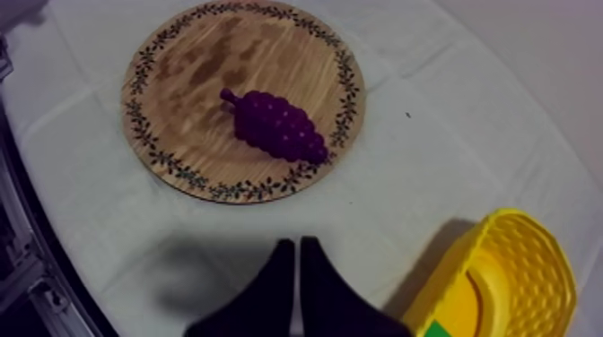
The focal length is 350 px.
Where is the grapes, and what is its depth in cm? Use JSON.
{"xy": [276, 125], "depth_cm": 34.7}
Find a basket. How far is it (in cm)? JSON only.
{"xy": [529, 261], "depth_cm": 34.7}
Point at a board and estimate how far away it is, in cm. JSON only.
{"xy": [179, 80], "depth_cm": 39.8}
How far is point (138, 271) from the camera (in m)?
0.32
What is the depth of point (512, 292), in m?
0.37
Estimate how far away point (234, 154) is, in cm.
37.6
